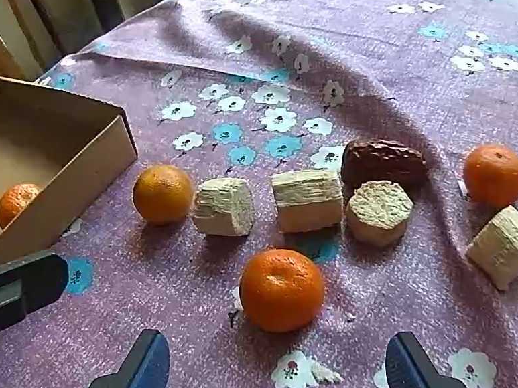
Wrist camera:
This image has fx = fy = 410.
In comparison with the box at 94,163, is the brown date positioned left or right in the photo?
right
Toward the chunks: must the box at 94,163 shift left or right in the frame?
right
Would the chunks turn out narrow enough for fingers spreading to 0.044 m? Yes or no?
yes
